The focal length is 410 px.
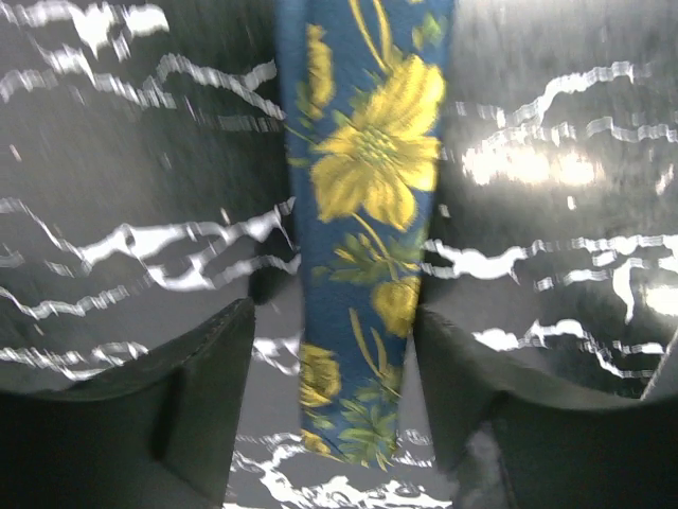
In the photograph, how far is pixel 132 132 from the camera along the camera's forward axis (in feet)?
0.420

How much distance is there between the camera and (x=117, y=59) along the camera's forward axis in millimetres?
118

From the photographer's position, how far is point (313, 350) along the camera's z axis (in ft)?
0.444

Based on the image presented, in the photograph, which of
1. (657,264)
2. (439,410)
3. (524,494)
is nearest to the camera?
(524,494)

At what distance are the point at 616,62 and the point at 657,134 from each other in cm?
2.5

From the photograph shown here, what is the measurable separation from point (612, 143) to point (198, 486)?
140 millimetres

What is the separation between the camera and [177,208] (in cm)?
13.9

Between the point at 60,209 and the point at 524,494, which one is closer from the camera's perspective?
the point at 524,494

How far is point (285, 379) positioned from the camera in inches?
6.80

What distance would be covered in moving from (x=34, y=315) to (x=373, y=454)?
0.146m

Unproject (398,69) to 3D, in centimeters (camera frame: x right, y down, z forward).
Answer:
(1.4, -4.5, 9.7)

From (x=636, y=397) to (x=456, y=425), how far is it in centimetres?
11.8

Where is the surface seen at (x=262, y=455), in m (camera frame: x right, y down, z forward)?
(-0.038, 0.095, 0.198)

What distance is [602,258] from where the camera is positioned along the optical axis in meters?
0.137

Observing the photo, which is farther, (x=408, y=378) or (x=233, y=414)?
(x=408, y=378)

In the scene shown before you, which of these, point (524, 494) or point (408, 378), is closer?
point (524, 494)

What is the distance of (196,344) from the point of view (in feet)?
0.323

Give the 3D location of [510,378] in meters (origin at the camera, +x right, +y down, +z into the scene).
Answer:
(0.034, 0.024, 0.082)

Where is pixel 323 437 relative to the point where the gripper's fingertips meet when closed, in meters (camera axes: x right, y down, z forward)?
(-0.004, 0.046, 0.002)

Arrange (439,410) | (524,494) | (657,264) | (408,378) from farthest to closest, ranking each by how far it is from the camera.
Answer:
(408,378) > (657,264) > (439,410) > (524,494)

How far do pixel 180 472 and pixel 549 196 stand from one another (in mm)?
123

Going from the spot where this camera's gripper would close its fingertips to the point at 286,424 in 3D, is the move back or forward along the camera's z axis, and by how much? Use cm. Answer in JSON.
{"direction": "forward", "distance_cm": 3.7}

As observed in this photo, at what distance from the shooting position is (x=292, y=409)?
0.181m

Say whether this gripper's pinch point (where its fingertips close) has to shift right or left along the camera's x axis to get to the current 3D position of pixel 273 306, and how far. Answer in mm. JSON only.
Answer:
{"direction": "left", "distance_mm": 23}

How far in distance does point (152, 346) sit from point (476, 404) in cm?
13.7

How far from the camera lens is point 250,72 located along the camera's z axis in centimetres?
11.8

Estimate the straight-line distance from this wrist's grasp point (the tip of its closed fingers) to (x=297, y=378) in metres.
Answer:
0.041
